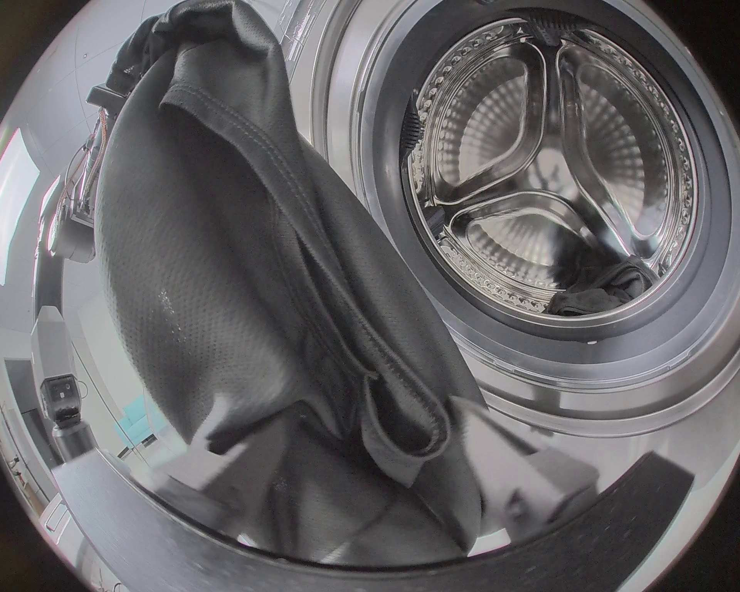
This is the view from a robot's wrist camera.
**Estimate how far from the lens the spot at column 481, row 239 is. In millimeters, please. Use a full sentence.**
The spot at column 481, row 239 sits 425 mm from the camera.

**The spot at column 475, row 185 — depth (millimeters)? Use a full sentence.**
The camera is separated from the spot at column 475, row 185 by 355 mm.

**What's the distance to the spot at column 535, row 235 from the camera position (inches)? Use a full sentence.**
The distance from the camera to the spot at column 535, row 235 is 14 in.

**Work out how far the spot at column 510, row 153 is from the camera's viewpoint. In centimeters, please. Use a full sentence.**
From the lens, the spot at column 510, row 153 is about 27 cm away.

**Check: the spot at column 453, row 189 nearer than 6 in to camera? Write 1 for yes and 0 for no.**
0

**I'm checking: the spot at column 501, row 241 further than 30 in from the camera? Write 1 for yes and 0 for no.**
0

